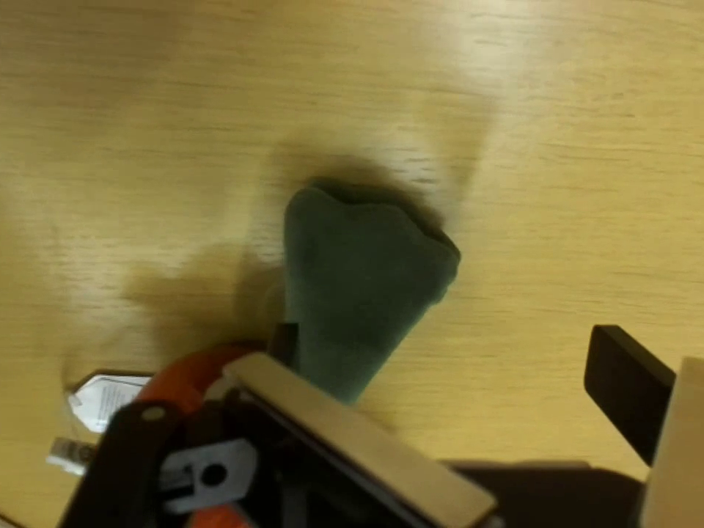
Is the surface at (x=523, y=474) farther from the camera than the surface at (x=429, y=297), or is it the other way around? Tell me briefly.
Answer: The surface at (x=429, y=297), it's more distant.
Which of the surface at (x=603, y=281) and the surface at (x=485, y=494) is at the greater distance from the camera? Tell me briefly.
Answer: The farther one is the surface at (x=603, y=281).
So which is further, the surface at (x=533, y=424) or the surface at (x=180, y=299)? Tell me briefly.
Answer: That's the surface at (x=533, y=424).
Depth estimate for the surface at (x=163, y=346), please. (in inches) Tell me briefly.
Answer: It's 9.3 in away.
